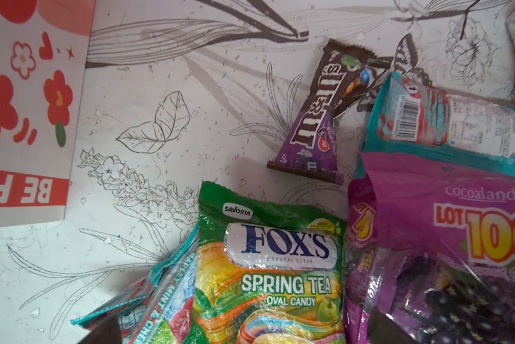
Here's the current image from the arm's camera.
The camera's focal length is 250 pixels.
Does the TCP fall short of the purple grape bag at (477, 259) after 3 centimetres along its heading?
yes
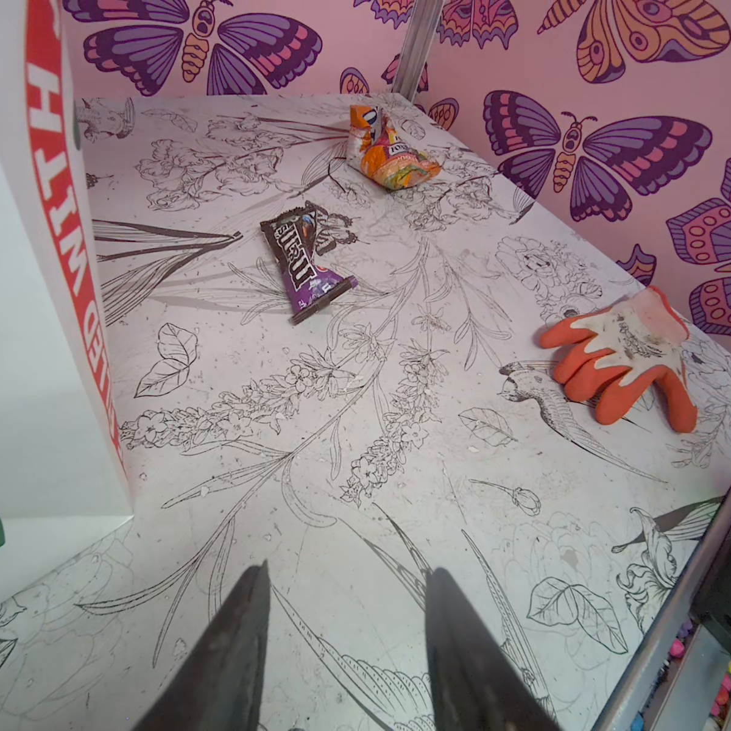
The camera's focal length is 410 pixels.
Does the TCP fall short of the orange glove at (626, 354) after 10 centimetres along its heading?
yes
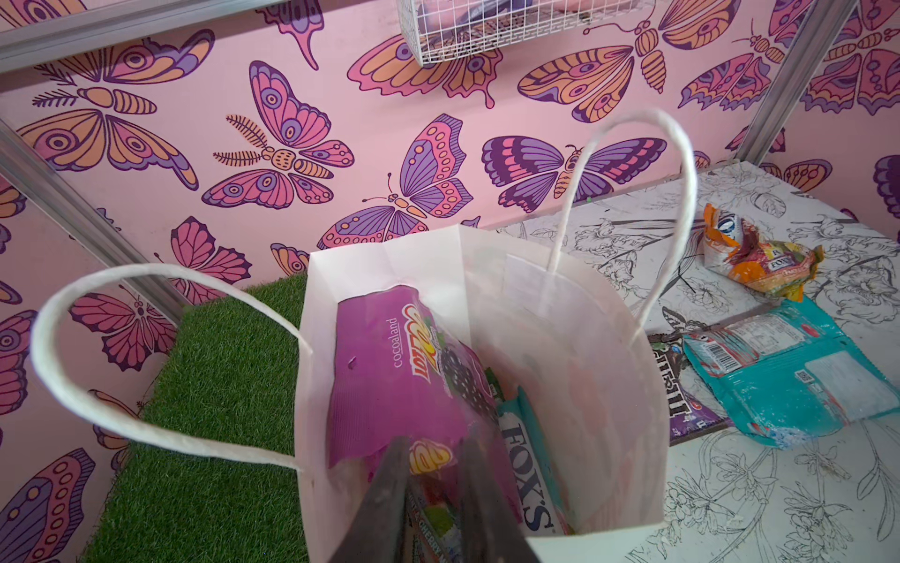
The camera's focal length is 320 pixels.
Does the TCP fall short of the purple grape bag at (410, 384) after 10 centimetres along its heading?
no
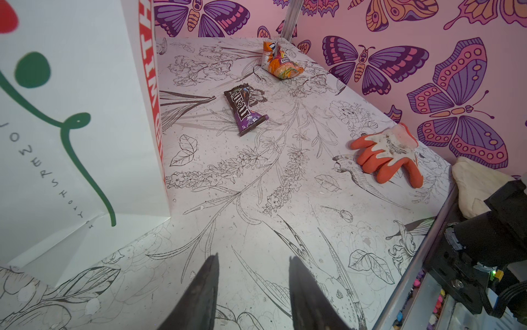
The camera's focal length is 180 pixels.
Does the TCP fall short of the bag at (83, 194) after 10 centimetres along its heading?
no
